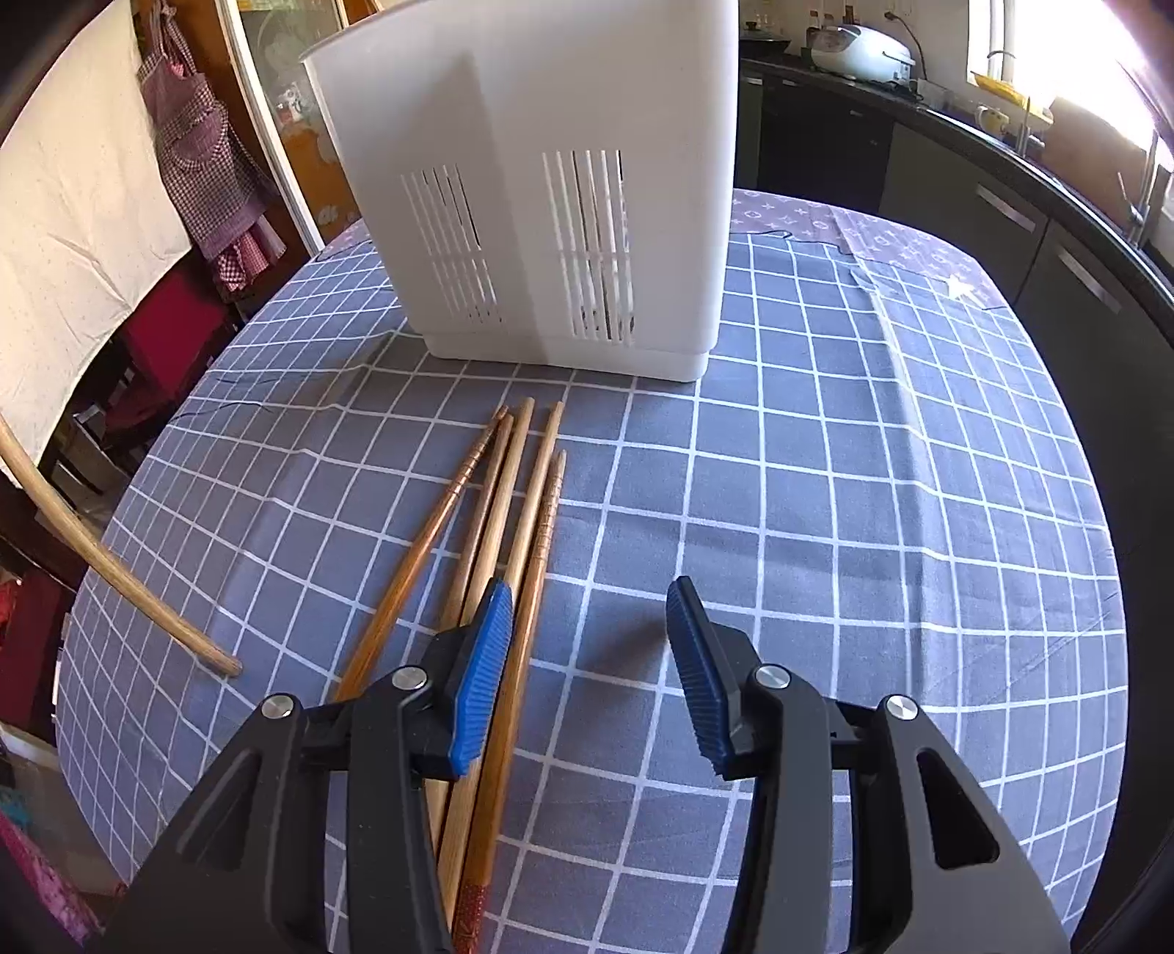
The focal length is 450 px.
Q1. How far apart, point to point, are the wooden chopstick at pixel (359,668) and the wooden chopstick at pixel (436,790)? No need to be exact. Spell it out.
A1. five centimetres

